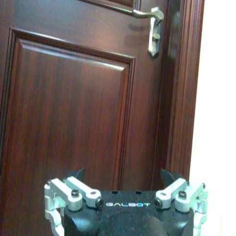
From the viewpoint of this photo, the point at (x=99, y=146) is 59cm away.
From where the picture was taken, the silver door handle at (x=151, y=21) is about 63cm away.
The image puts the point at (x=37, y=48) at a depth of 56cm.
The segment joining the point at (x=21, y=100) and the point at (x=37, y=48) has a length of 15cm.
From the silver door handle at (x=151, y=21) to the point at (x=26, y=197) it is 66cm.
The distance of the point at (x=32, y=214) from the point at (x=103, y=160) is about 27cm.
